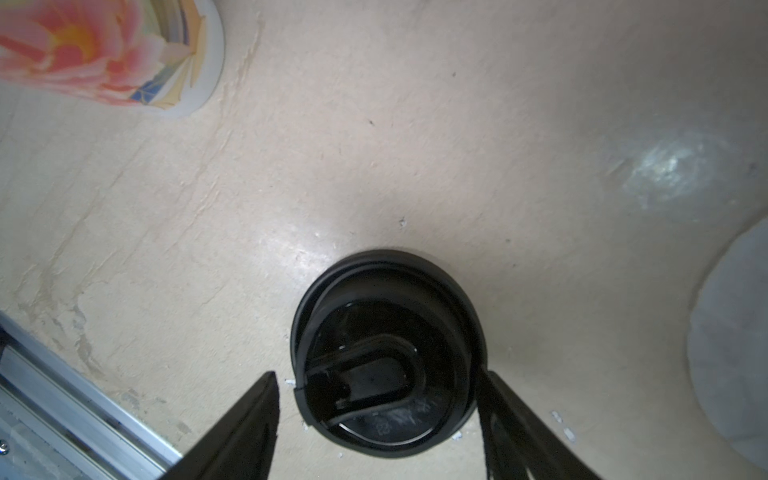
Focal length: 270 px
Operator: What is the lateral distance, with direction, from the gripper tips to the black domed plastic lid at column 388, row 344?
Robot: 3 mm to the right
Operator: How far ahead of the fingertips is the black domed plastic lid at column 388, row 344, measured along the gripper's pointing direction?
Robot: roughly 12 mm
